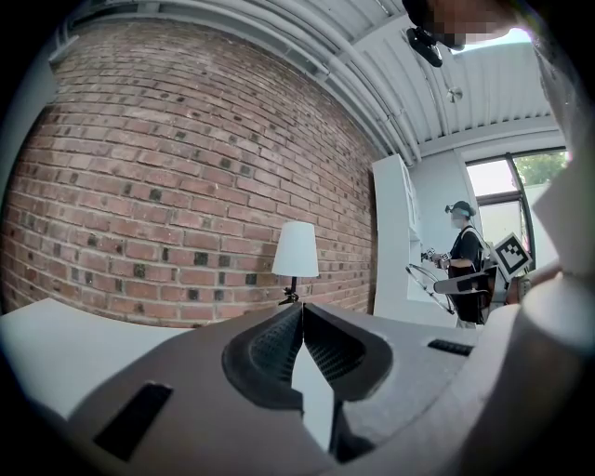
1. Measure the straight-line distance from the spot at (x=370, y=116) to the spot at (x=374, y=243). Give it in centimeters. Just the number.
131.7
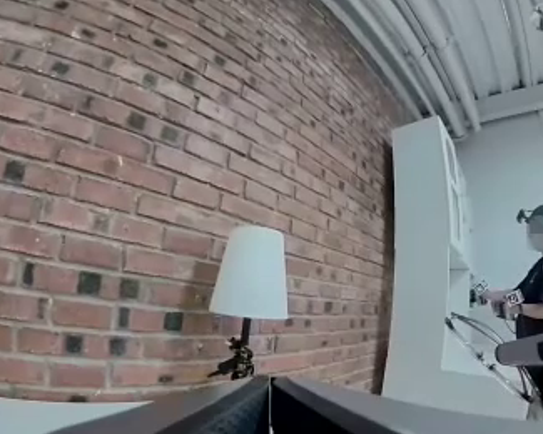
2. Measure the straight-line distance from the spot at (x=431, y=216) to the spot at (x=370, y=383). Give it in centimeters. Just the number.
79.0
